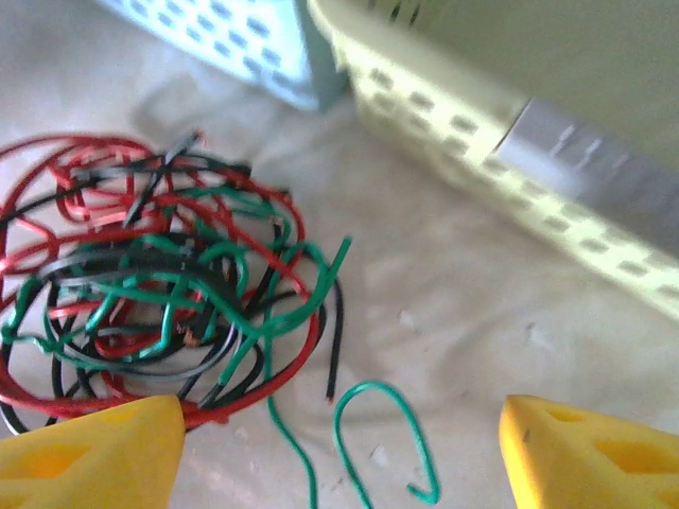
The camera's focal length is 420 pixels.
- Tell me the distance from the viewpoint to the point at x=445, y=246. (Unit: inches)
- 6.8 inches
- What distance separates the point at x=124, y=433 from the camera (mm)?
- 73 millimetres
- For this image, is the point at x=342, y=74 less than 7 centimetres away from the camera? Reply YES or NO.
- NO
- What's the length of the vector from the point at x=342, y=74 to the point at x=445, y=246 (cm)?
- 8.3 centimetres
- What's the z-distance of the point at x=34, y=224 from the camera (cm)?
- 17.3 centimetres
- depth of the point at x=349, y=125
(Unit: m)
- 0.185 metres
